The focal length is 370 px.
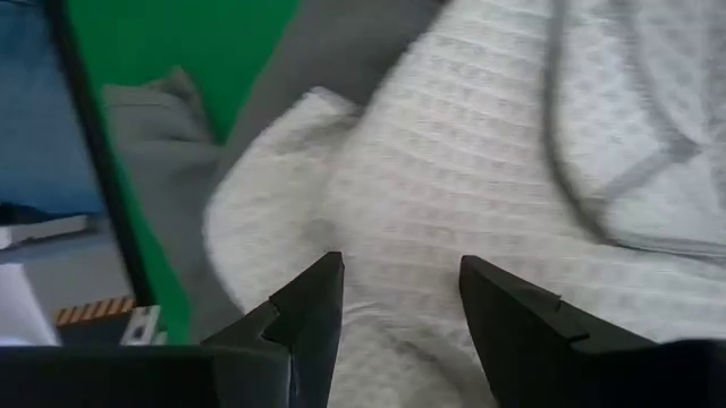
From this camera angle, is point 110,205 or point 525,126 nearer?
point 525,126

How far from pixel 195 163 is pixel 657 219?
0.204 metres

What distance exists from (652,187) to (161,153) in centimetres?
22.2

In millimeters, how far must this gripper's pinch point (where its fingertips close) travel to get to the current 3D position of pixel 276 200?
68

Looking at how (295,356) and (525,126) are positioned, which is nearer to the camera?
(295,356)

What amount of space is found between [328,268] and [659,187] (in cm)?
11.6

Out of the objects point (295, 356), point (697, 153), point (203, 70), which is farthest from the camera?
point (203, 70)

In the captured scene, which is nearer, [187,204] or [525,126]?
[525,126]

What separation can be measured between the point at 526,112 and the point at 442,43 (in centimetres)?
3.9

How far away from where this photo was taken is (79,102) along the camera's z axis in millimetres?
217

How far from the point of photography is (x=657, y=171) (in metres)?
0.124

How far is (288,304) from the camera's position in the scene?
2.85 inches

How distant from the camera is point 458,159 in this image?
0.437 ft

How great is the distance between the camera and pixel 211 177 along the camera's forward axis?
195 millimetres

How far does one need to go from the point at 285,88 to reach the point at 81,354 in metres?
0.158

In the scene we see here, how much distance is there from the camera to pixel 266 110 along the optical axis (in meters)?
0.177

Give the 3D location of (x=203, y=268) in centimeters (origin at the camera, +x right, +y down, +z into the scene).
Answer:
(-8.6, 3.4, 19.9)

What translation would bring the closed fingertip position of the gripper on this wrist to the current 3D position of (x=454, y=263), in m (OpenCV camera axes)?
(0.022, 0.002, 0.024)

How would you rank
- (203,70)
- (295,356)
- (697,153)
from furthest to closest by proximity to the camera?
(203,70) → (697,153) → (295,356)

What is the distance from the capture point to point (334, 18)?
0.167 meters

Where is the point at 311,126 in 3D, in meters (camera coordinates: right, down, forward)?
(-0.021, -0.033, 0.153)

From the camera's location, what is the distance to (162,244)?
0.205 m

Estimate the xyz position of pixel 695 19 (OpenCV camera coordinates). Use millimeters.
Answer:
(111, -62, 122)

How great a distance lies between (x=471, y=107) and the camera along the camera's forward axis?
5.24 inches

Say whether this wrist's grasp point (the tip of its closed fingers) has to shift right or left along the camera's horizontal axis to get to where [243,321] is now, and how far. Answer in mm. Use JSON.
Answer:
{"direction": "left", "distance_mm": 32}

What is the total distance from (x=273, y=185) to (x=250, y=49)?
7.7 cm

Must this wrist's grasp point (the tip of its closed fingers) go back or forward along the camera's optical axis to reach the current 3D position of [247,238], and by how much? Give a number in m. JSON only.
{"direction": "forward", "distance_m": 0.048}
